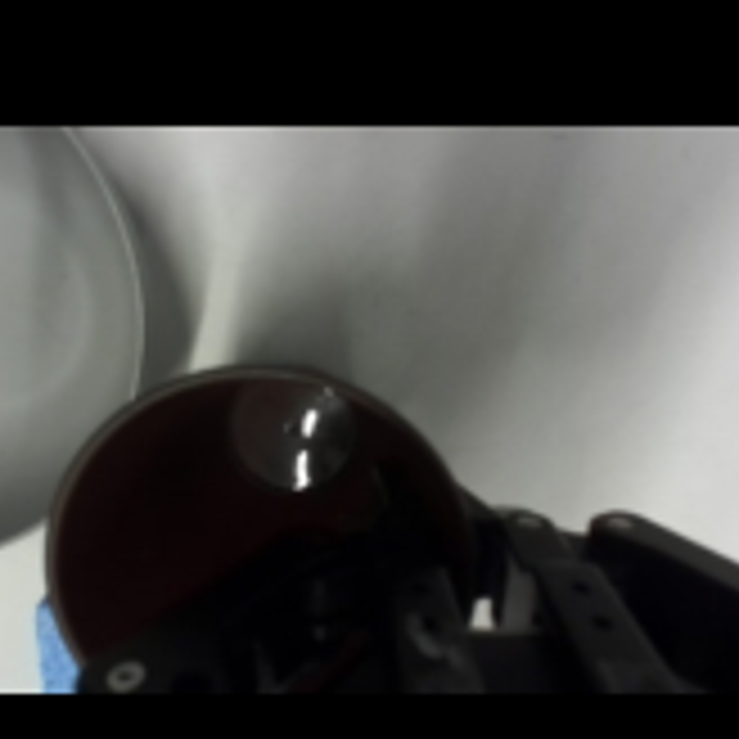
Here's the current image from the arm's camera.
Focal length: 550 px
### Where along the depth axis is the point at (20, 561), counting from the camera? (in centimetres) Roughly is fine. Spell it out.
Twenty-four centimetres

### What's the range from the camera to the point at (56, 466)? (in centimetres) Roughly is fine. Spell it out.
Twenty-one centimetres

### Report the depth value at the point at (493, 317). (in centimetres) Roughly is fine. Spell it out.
Twenty-four centimetres

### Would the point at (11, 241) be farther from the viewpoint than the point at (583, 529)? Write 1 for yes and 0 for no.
0

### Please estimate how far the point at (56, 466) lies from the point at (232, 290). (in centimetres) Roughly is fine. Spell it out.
Ten centimetres

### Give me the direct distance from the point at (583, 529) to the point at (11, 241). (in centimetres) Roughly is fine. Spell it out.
Twenty-eight centimetres

